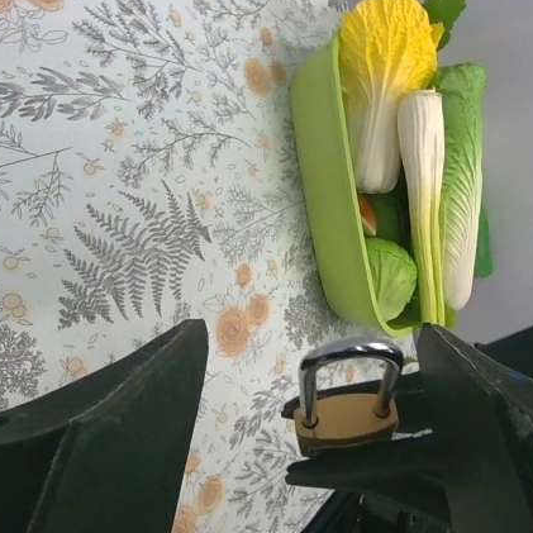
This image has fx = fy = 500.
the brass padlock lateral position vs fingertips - Right 0.9 cm.
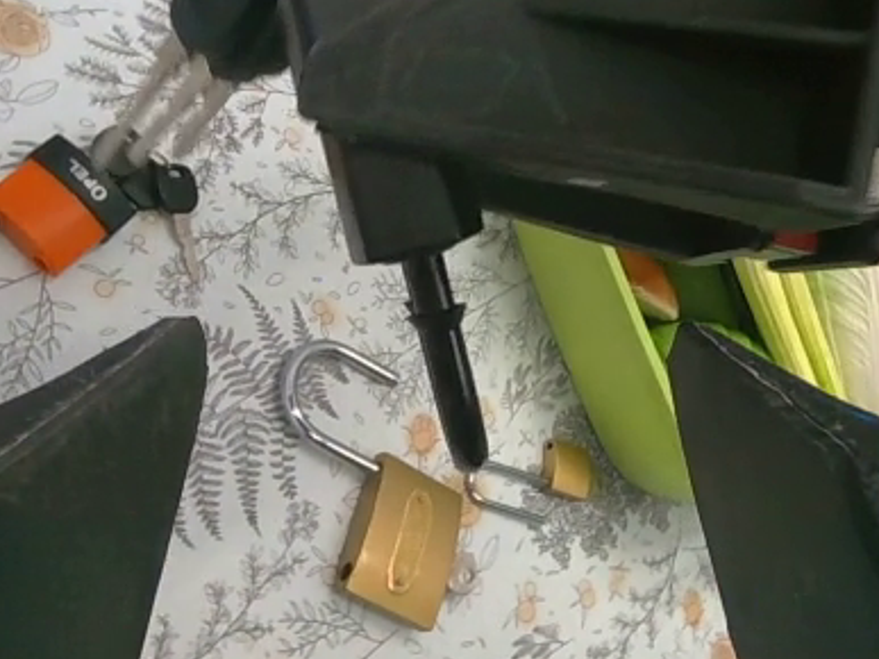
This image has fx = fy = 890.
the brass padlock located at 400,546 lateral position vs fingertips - Left 1.9 cm.
